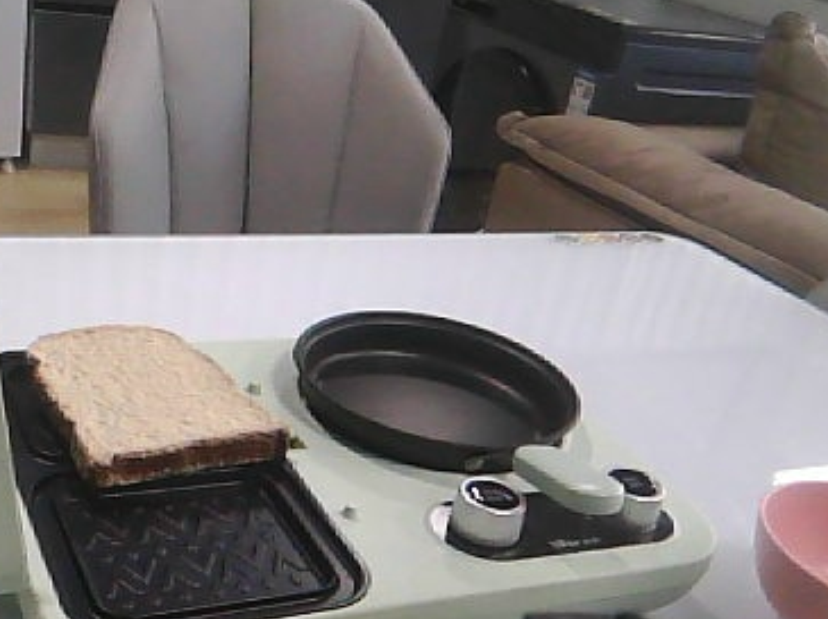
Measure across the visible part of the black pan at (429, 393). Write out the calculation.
Actual size ≈ 15.8 cm
Edge pixels: (294, 357), (571, 427)
Size in the image = √((571 - 294)² + (427 - 357)²) = 286 px
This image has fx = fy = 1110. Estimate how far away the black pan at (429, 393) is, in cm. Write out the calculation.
Distance from the camera = focal length · actual size / size in the image = 1110 · 15.8 / 286 = 61.3 cm
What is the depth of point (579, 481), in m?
0.510
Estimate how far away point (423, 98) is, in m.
1.441
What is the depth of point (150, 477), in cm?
52.9
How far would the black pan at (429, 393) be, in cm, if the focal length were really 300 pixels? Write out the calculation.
Distance from the camera = focal length · actual size / size in the image = 300 · 15.8 / 286 = 16.6 cm
